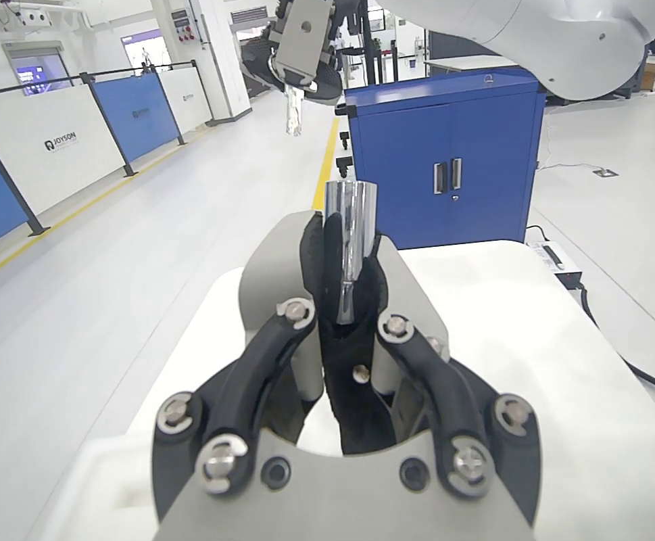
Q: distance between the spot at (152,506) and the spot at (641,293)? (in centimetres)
roughly 166.5 cm
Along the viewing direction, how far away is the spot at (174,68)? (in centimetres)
roughly 496.8 cm
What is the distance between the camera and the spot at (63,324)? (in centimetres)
roughly 169.3 cm
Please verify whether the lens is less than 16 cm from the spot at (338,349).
yes
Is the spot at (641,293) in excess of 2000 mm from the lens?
no
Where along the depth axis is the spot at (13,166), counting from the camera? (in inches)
roughly 103.2 in
